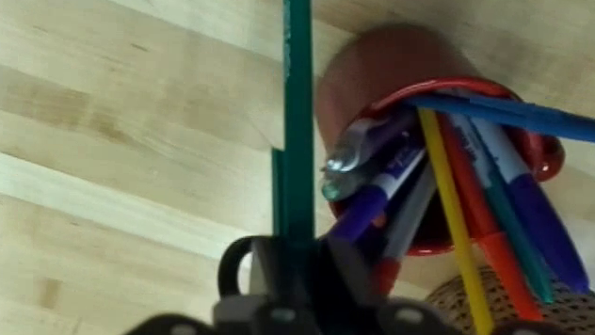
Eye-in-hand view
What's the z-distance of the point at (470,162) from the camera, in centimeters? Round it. Around 33 centimetres
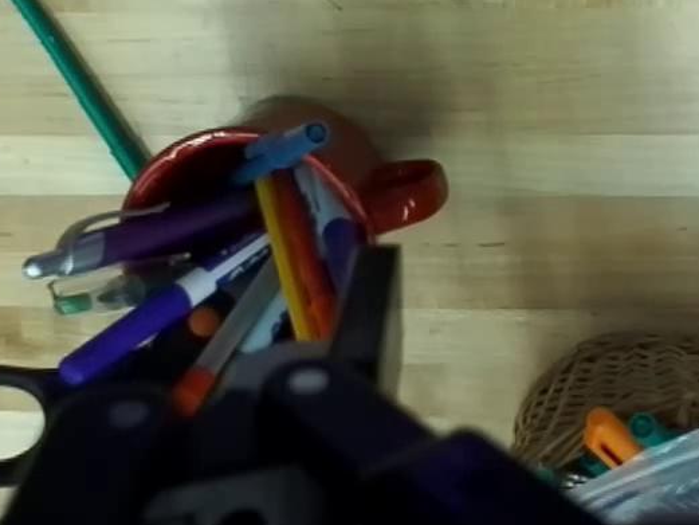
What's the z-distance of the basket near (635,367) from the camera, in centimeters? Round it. Around 39 centimetres
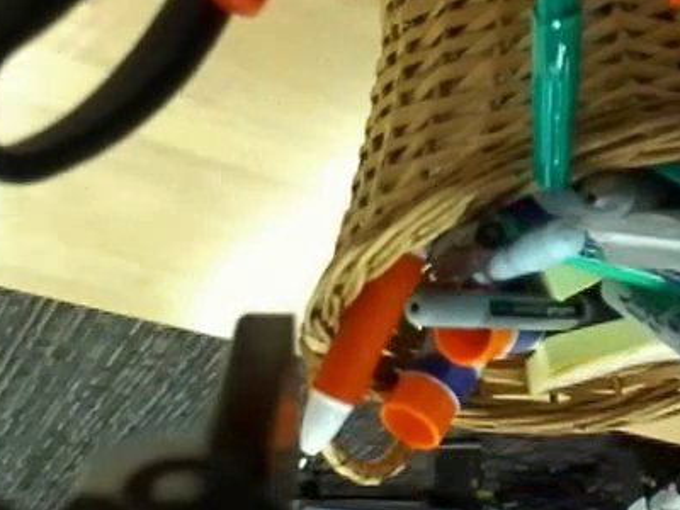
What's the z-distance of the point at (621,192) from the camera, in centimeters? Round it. Around 26 centimetres
